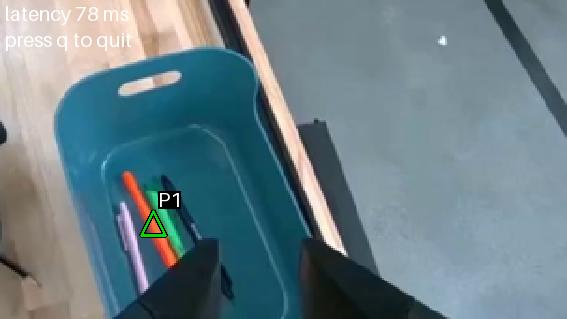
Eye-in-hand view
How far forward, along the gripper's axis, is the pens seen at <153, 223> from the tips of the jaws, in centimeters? 36.0 cm.
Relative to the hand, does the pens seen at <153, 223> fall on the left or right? Left.
